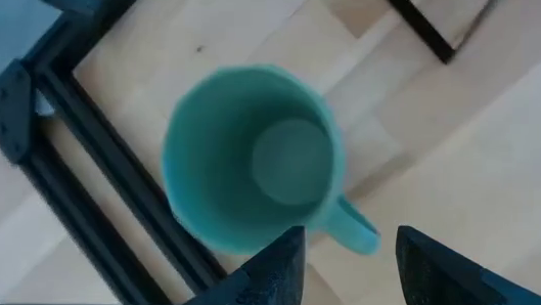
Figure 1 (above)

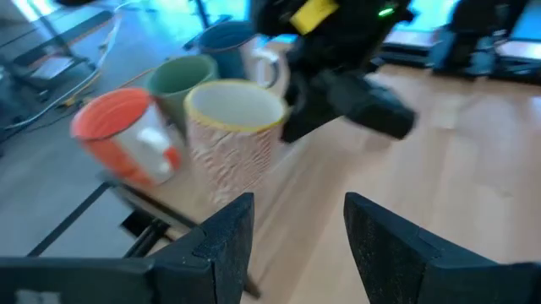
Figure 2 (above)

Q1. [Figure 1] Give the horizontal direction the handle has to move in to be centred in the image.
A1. Left

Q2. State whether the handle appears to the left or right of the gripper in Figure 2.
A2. Left

